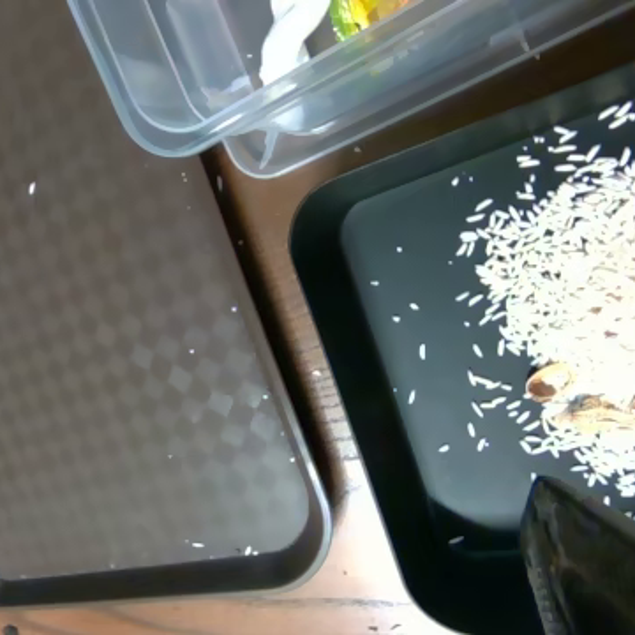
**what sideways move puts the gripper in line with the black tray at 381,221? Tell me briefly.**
My estimate is 6.1 cm right.

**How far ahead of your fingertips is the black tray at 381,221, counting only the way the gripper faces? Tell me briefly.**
16.0 cm in the pointing direction.

